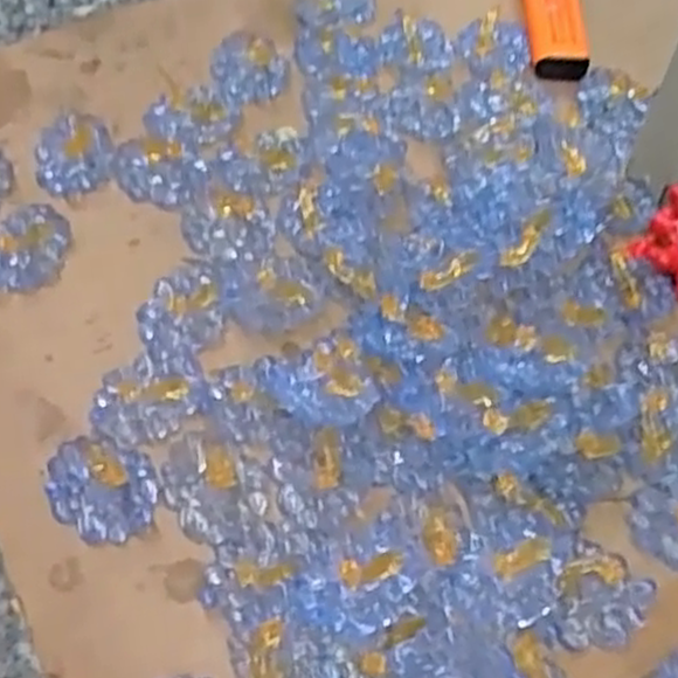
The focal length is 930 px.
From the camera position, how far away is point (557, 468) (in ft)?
0.955

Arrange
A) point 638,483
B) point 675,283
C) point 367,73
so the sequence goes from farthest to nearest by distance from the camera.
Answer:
point 367,73, point 675,283, point 638,483

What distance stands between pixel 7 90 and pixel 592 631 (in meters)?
0.306

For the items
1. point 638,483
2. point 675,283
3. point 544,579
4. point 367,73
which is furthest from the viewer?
point 367,73

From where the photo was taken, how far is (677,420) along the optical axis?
0.300 m

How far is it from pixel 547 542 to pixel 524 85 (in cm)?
20.8

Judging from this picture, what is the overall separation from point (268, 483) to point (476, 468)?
6.6 centimetres

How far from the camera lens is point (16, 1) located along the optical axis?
429 mm

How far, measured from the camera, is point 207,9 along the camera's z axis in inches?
16.25

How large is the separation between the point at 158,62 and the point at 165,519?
8.22 inches

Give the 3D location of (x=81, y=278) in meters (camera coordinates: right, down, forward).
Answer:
(-0.095, -0.022, 0.340)

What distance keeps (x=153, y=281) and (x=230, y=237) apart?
0.109 ft

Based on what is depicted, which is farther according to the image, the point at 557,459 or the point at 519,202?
the point at 519,202

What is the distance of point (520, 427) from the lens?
0.294 metres

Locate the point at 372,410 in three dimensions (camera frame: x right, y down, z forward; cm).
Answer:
(1.1, 2.3, 29.9)

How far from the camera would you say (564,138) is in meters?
0.362

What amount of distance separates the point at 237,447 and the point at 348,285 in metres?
0.071

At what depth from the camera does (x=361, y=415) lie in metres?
0.296

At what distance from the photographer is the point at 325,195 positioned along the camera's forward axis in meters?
0.351

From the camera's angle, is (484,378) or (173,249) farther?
(173,249)

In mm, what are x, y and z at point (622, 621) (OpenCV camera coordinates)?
(82, 82, 272)

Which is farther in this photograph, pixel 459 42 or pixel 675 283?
pixel 459 42

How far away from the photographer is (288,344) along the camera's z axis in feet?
1.064
